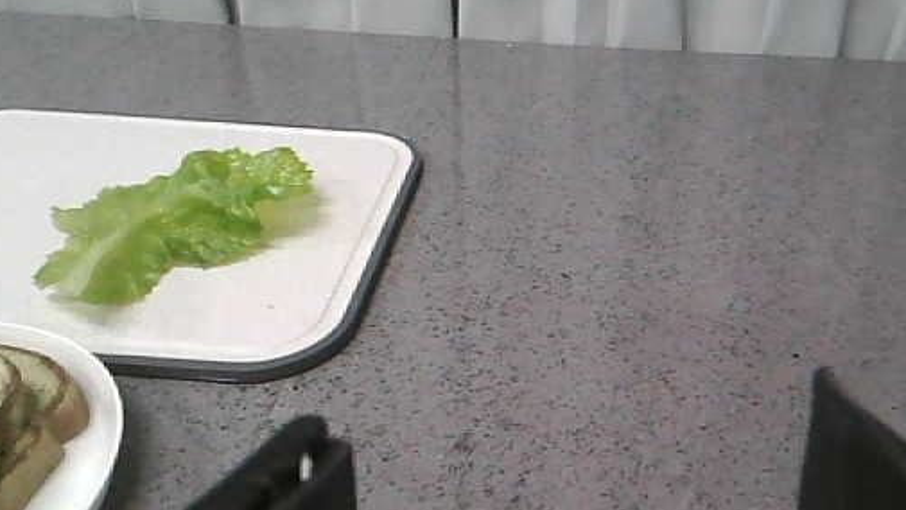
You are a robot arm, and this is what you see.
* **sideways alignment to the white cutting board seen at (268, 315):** 14.4 cm to the left
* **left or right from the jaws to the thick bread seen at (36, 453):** left
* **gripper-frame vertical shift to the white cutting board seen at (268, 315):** 11.7 cm down
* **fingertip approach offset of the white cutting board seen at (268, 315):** 28.7 cm
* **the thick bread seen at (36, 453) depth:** 33.6 cm
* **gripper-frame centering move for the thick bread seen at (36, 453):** 20.0 cm to the left, 12.5 cm down
